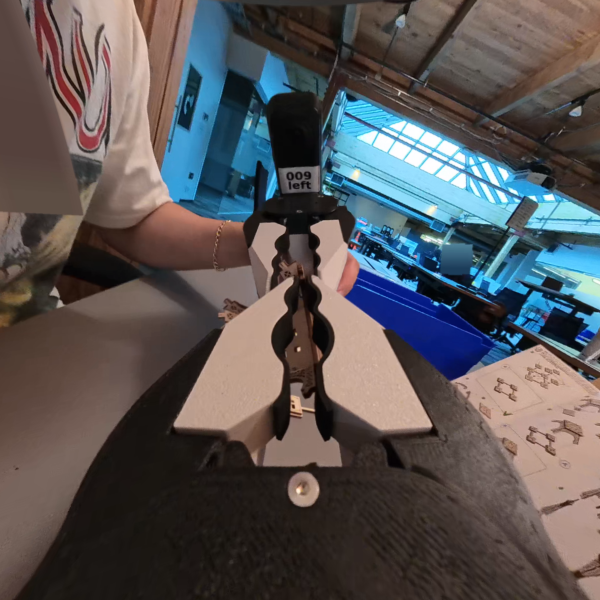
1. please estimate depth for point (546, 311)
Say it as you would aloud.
Fourteen feet
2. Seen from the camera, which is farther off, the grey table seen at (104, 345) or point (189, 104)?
Point (189, 104)
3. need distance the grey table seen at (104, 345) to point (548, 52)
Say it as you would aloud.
Sixteen feet
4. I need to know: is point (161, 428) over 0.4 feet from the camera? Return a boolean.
False
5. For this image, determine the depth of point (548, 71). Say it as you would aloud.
Ten feet
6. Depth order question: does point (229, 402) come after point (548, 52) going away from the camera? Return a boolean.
False
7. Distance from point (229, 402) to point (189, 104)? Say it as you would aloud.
Seventeen feet
